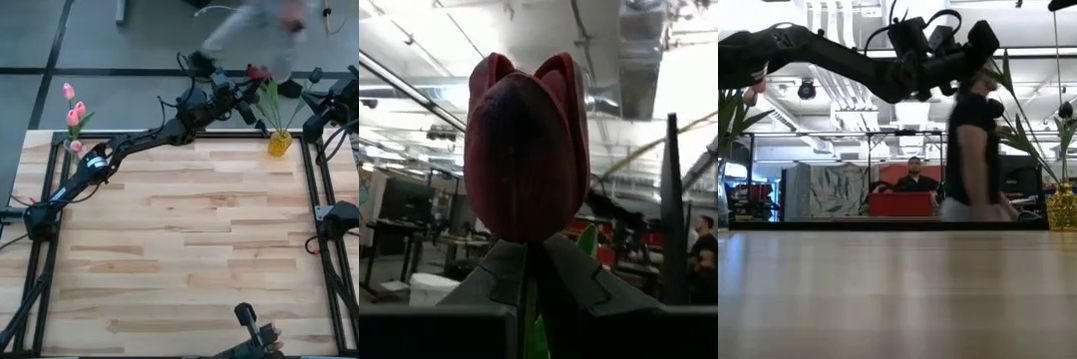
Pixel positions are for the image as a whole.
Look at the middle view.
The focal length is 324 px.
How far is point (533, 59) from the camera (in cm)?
375.0
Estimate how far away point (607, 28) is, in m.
3.111
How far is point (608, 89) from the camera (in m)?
3.922
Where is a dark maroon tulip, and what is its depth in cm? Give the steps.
Pixel: (526, 165)
Edges: (526, 74), (526, 240)
Apparent size = 240 - 74 = 166 px
Real size ~ 4.0 cm
Depth = focal length * real size / apparent size = 324 * 4.0 / 166 = 7.8 cm
